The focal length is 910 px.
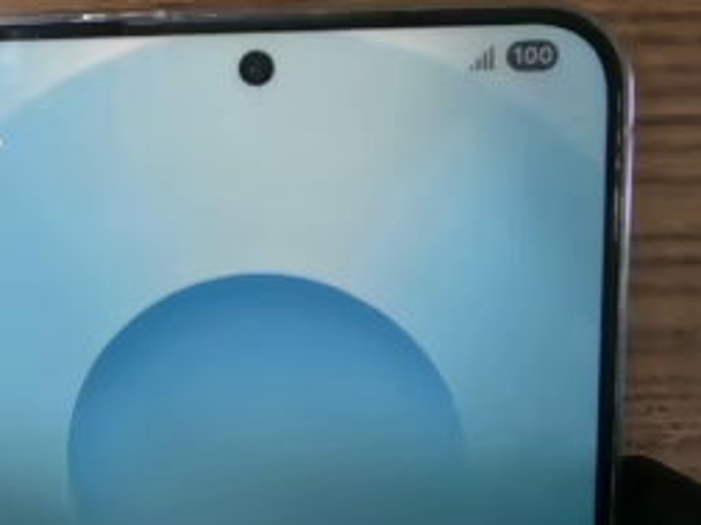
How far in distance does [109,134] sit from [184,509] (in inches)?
1.65

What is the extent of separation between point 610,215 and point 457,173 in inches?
0.65

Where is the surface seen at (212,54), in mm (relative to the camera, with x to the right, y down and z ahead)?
(-14, -21, 90)

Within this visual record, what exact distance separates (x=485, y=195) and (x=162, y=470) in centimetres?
4.5

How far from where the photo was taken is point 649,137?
101mm

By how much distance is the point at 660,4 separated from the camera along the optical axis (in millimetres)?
99

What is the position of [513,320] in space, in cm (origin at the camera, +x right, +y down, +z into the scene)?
(1.6, 0.6, 9.8)

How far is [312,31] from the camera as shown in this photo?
0.09 m

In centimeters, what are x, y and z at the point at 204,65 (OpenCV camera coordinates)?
(-1.5, -2.0, 9.0)

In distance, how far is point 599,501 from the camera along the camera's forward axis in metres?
0.10

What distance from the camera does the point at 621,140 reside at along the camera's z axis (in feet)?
0.32

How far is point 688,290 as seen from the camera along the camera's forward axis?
4.11 inches

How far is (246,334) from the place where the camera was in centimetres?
9.6

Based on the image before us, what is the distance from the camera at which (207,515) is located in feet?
0.33

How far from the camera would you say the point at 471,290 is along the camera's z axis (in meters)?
0.10

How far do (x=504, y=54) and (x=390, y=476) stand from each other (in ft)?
0.15

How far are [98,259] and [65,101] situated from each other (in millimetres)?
17

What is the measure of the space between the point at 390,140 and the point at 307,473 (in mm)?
36
